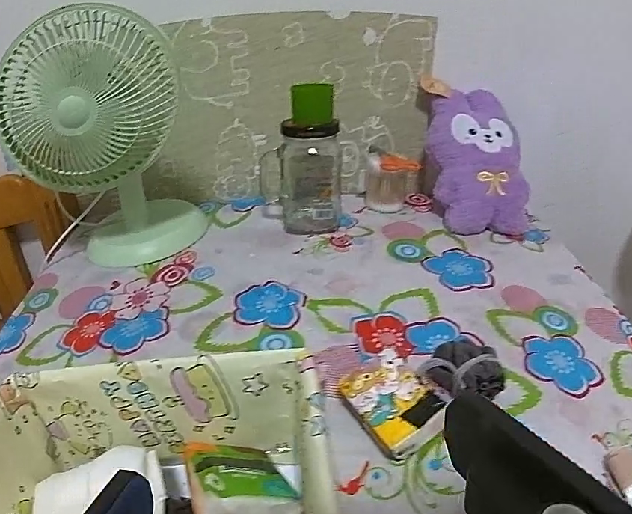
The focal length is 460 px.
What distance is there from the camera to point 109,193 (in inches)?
27.28

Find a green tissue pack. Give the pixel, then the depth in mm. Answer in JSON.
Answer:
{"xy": [244, 479], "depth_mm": 209}

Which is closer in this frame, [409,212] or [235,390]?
[235,390]

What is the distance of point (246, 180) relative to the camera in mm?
703

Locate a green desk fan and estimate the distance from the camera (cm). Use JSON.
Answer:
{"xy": [87, 120], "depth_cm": 41.4}

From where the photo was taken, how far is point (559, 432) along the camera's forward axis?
0.986 ft

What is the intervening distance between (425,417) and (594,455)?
0.471 ft

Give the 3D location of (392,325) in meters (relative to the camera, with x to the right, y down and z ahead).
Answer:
(0.071, 0.064, 0.423)

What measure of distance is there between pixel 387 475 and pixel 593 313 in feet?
1.032

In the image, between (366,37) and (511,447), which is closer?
(511,447)

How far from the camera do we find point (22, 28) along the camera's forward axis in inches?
21.23

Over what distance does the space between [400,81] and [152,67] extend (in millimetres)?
367

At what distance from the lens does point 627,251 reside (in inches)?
31.20

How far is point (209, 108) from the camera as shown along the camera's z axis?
646 mm

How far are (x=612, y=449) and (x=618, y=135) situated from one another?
62.8 cm

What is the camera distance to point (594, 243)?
782 millimetres

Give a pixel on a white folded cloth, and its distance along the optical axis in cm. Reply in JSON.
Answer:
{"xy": [72, 494], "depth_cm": 20.1}

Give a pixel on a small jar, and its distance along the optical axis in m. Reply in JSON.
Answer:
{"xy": [390, 184], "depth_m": 0.632}

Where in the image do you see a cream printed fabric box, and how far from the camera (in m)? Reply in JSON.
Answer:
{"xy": [154, 367], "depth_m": 0.241}

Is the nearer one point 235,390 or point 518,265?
point 235,390

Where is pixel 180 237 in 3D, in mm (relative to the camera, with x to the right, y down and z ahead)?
(-174, -29, 577)

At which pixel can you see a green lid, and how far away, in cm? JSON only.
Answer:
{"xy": [312, 104], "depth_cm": 52.6}

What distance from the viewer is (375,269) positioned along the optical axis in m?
0.512
